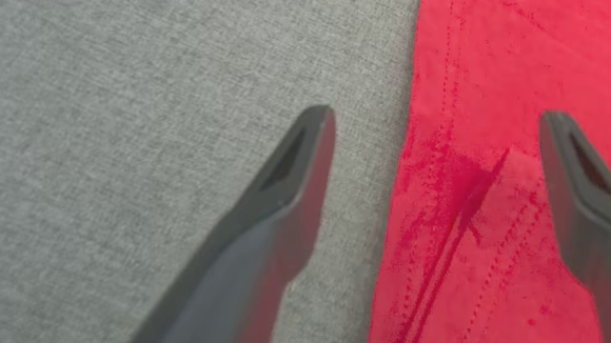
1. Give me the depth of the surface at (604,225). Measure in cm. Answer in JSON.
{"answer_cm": 7.0}
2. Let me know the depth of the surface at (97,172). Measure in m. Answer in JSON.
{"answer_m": 0.147}
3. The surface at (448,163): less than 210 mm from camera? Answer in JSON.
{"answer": true}
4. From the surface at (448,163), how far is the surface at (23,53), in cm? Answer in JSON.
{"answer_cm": 12.4}
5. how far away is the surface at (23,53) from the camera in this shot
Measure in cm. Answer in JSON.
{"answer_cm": 15.3}
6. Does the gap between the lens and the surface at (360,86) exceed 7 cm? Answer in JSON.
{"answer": true}
